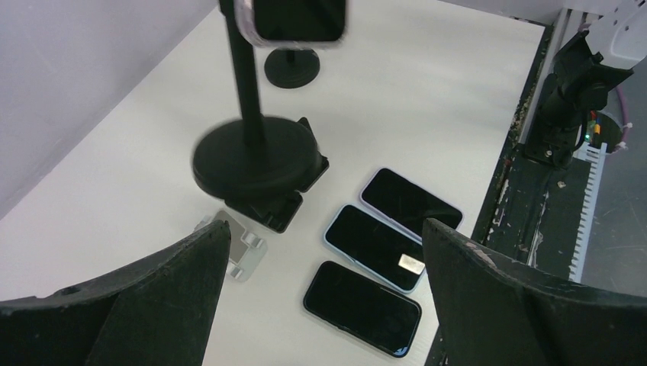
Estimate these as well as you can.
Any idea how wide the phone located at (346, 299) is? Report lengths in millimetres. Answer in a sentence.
The phone located at (346, 299) has a width of 74 millimetres.
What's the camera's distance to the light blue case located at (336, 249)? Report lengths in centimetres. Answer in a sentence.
The camera is separated from the light blue case located at (336, 249) by 48 centimetres.
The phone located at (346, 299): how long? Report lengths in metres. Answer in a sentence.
Based on the photo, the length of the phone located at (346, 299) is estimated at 0.15 metres.
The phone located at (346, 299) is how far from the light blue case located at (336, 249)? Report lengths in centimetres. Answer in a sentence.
As the crow flies, the light blue case located at (336, 249) to the phone located at (346, 299) is 7 centimetres.
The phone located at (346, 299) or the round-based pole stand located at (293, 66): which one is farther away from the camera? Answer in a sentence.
Seen from the camera, of the phone located at (346, 299) and the round-based pole stand located at (293, 66) the further one is the round-based pole stand.
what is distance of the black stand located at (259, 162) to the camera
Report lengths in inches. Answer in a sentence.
The camera is separated from the black stand located at (259, 162) by 11 inches.
